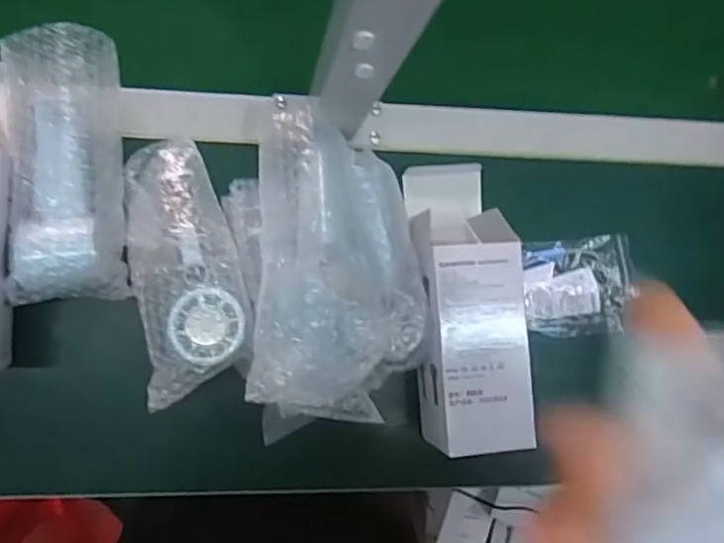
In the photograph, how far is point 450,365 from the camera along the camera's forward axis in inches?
18.72

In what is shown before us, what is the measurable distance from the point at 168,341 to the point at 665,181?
55.5 cm

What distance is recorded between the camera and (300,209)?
0.436 meters

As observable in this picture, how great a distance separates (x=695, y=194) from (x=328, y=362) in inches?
18.15

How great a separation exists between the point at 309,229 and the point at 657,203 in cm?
45.9

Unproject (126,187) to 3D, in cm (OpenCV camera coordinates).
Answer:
(-19.0, -6.7, 48.4)

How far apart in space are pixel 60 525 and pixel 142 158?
2.724ft

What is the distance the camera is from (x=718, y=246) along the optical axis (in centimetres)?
63.6

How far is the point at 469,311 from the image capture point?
0.478 metres

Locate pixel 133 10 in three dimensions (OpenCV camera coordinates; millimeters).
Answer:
(-226, -257, 593)

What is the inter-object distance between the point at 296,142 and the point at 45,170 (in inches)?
7.27

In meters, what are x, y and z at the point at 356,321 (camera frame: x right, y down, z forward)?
(-0.004, 0.035, 0.427)

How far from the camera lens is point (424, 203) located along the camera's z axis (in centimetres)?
54.3

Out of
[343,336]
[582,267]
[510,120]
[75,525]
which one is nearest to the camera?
[343,336]

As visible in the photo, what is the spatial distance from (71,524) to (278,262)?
2.857 feet

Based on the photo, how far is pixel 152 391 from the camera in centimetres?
44.9

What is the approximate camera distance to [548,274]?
0.551 m

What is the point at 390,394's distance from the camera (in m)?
0.610

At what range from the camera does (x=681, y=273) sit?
0.677 metres

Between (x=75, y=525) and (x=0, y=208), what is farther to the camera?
(x=75, y=525)

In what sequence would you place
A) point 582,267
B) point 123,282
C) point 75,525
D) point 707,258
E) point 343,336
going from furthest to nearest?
point 75,525 > point 707,258 > point 582,267 > point 123,282 > point 343,336

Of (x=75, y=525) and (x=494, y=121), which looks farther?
(x=75, y=525)

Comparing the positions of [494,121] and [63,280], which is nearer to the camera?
[63,280]
